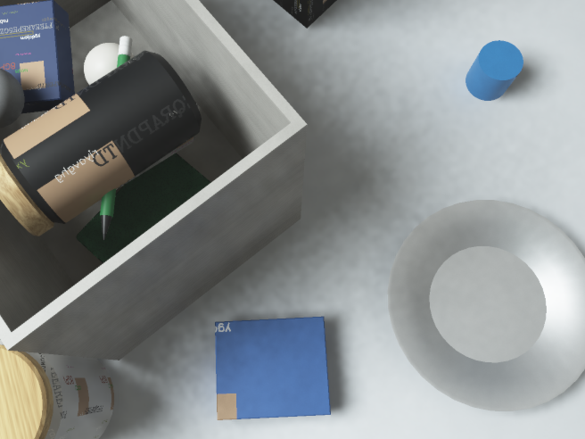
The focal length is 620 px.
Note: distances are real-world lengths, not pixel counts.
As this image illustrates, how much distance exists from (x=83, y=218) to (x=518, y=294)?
0.389 m

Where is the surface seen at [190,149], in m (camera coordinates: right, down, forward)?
(-0.095, -0.065, 0.577)

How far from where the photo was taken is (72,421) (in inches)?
16.64

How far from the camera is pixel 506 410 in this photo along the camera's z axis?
508 mm

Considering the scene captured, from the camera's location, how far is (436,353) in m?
0.527

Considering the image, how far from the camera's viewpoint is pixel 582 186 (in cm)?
57.4

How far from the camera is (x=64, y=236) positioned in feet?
1.827

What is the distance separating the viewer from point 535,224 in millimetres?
548

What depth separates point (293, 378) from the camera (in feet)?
1.649

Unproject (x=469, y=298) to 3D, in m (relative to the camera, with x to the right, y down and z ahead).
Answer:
(0.152, 0.068, 0.545)

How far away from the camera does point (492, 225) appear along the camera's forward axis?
21.74 inches

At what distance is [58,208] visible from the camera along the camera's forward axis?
0.397 m

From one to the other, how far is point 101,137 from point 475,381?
1.155ft

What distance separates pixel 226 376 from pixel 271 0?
0.365 meters

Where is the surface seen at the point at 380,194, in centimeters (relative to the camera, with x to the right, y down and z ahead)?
(8.0, -2.2, 57.1)

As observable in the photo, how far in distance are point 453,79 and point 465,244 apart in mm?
161

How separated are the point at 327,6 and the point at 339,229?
0.224 m

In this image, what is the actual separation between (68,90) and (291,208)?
193 mm
